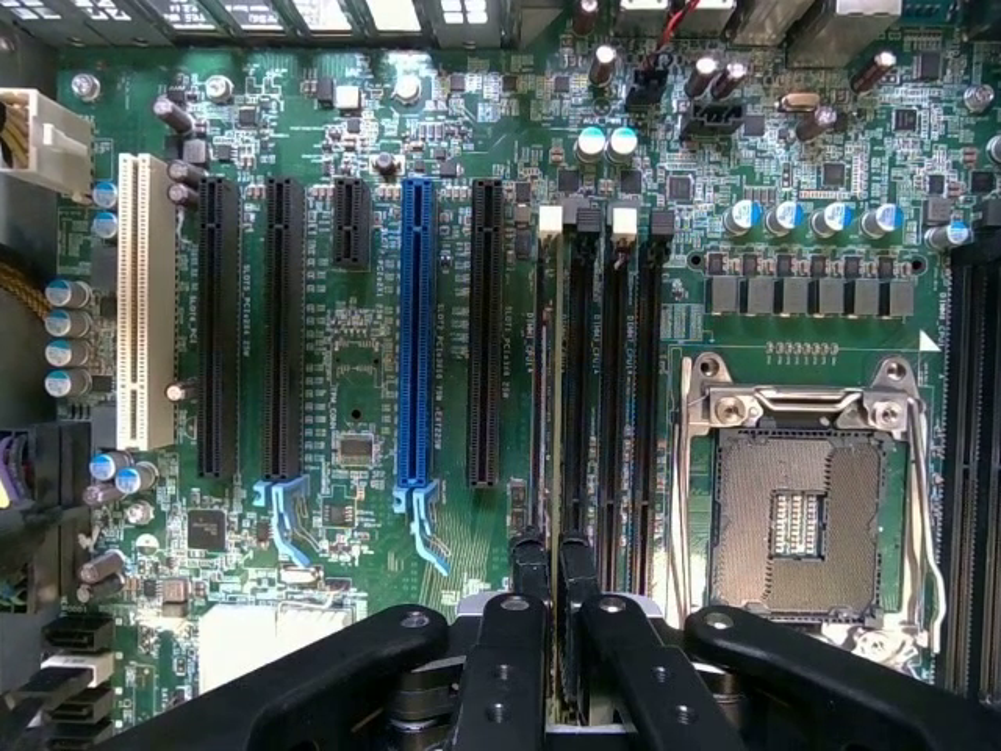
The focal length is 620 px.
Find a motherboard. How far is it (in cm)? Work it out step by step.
Location: (602, 282)
Endpoints: (49, 387), (948, 334)
Span in pixels = sqrt((948 - 49)**2 + (387 - 334)**2) = 901 px
Actual span ~ 27.2 cm
Distance = focal length * actual span / span in pixels = 620 * 27.2 / 901 = 18.7 cm
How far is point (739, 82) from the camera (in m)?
0.174
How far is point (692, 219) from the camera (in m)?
0.186
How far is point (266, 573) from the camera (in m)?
0.193
